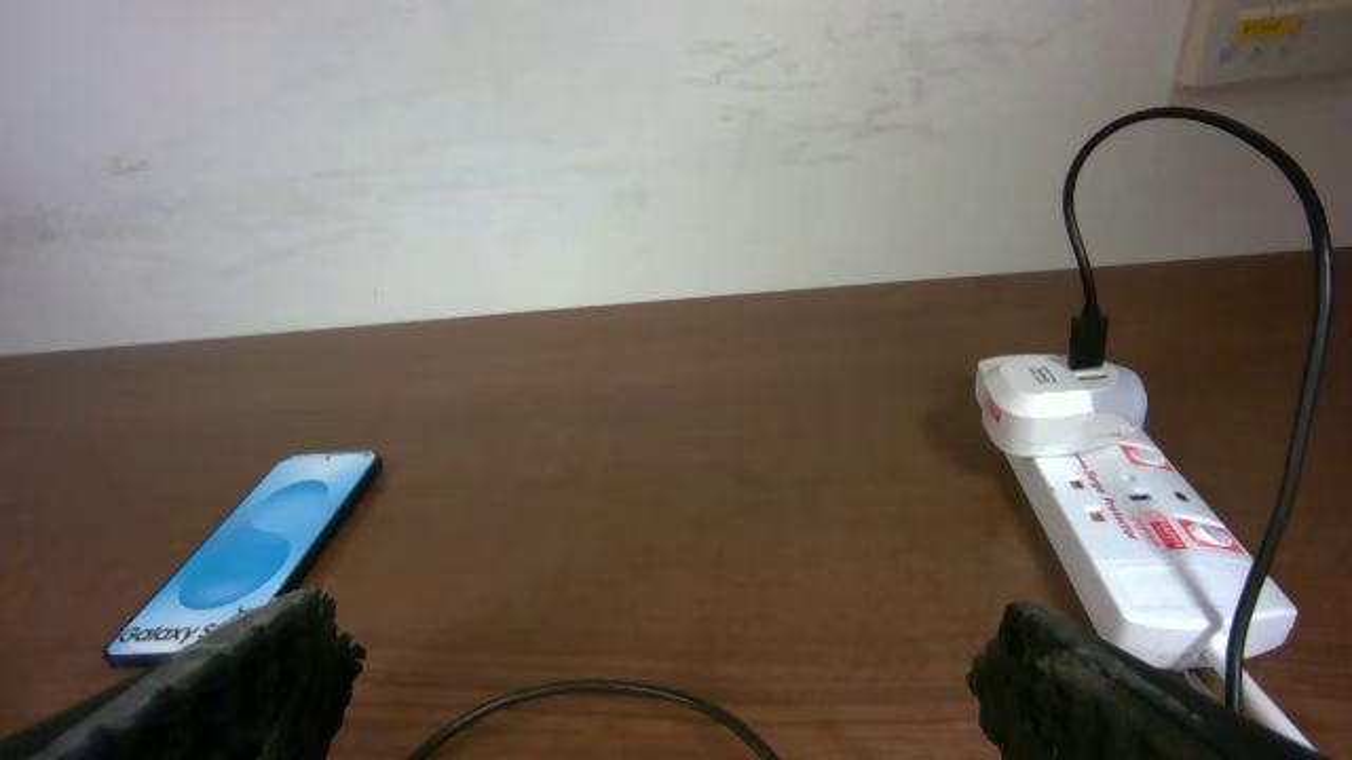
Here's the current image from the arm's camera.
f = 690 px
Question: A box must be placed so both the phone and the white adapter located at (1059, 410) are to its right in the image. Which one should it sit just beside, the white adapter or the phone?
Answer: the phone

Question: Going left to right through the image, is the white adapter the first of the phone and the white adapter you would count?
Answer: no

